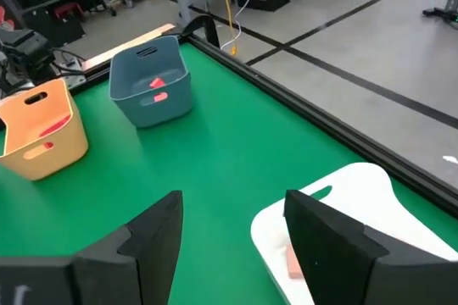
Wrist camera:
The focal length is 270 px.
Which way must you shift to be aligned with the white tray @ (360,196): left or right? Tell me briefly.
Easy: right.
Along the approach axis only, how far from the fingertips to the white tray @ (360,196) in cm? Roughly is fine. Tell me briefly.
Roughly 15 cm ahead of the tips.
